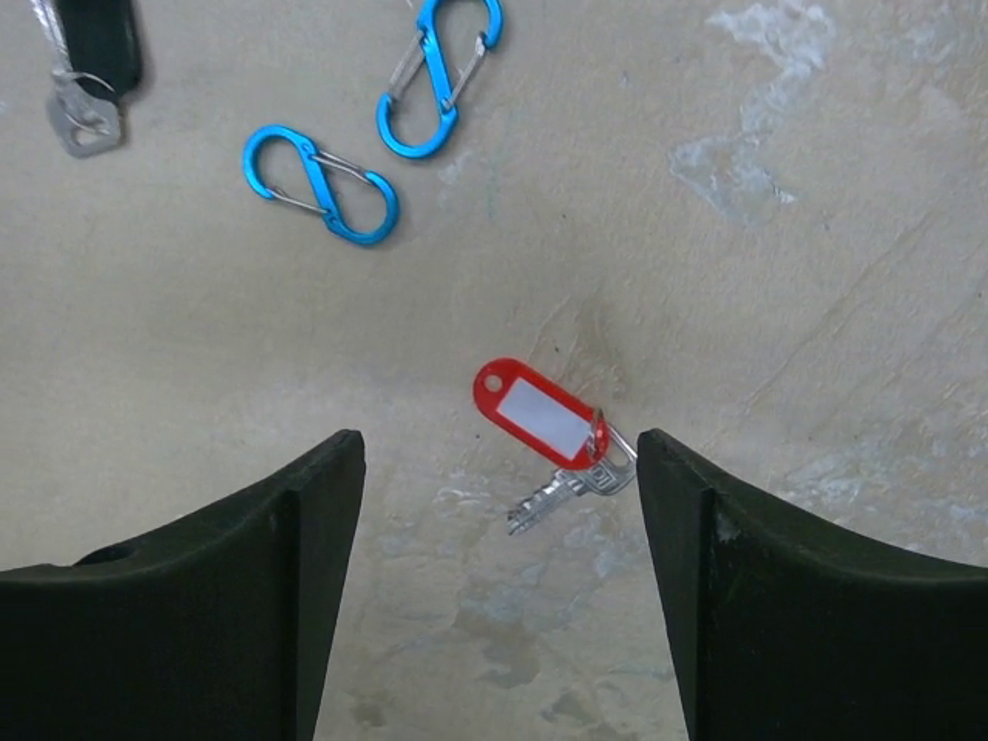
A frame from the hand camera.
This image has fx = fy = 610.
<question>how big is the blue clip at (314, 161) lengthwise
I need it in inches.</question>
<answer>Around 2.1 in</answer>
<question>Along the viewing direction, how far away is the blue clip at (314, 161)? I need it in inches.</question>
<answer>Around 7.2 in</answer>
